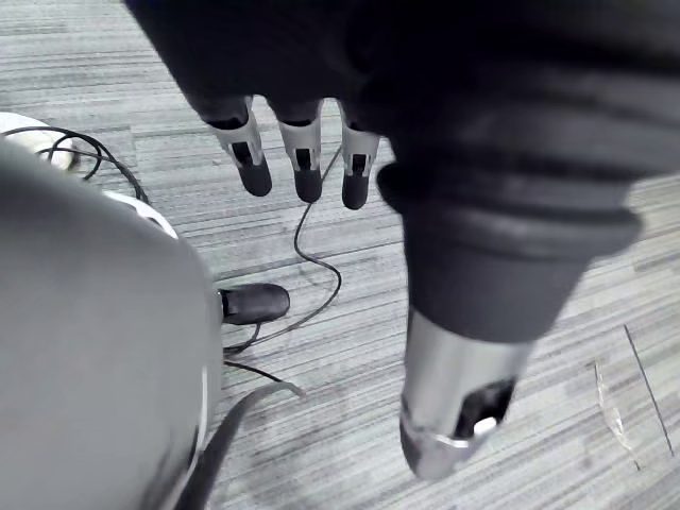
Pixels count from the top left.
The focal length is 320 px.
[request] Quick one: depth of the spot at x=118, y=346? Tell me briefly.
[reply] The camera is 0.107 m from the spot at x=118, y=346.
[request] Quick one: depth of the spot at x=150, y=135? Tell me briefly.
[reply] The camera is 0.524 m from the spot at x=150, y=135.
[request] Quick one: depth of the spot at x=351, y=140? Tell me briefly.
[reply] The camera is 0.150 m from the spot at x=351, y=140.
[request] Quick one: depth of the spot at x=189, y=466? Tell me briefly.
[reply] The camera is 0.132 m from the spot at x=189, y=466.
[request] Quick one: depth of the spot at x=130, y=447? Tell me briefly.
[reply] The camera is 0.104 m from the spot at x=130, y=447.
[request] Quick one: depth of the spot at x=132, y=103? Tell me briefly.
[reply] The camera is 0.527 m from the spot at x=132, y=103.
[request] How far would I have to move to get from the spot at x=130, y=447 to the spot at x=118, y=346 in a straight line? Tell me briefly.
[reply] It comes to 0.033 m.
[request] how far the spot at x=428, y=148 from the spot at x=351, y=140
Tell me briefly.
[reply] About 0.111 m apart.
